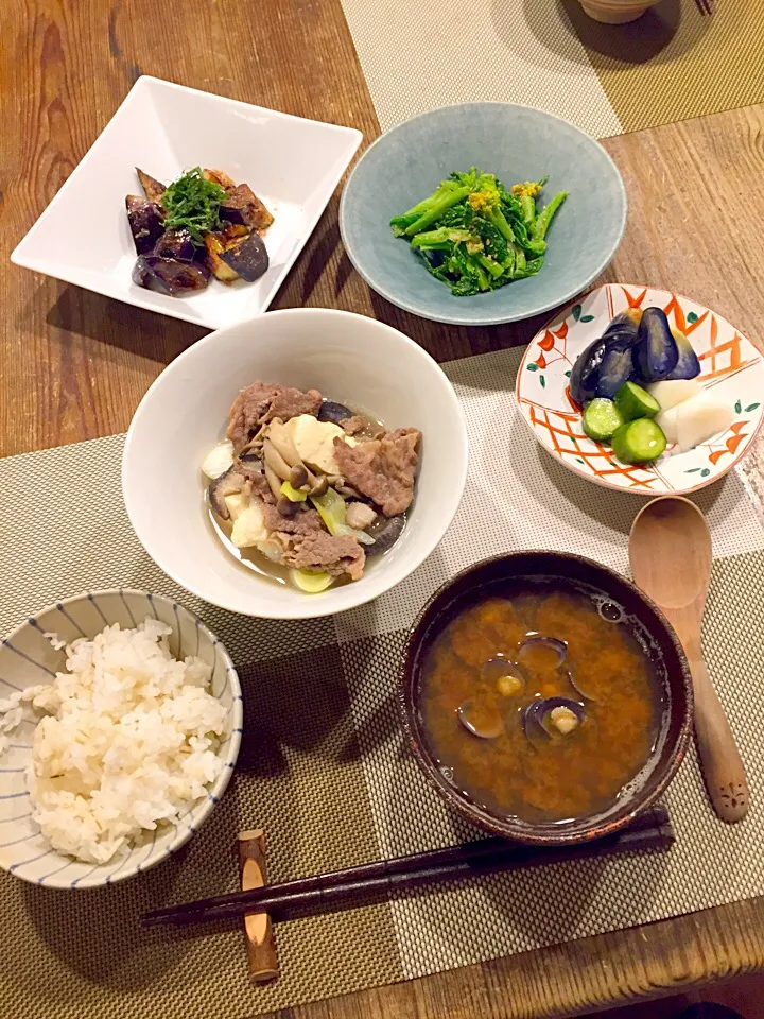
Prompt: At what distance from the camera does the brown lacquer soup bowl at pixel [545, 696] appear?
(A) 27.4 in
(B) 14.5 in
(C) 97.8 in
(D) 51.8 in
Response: B

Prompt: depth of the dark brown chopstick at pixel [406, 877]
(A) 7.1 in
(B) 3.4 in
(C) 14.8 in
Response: C

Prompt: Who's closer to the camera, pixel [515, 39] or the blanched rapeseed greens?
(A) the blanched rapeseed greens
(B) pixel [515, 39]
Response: A

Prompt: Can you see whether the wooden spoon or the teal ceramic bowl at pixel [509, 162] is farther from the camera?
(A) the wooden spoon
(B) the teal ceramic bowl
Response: B

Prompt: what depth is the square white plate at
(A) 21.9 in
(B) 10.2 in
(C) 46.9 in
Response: A

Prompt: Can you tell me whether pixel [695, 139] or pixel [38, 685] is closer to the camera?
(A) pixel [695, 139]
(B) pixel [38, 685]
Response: B

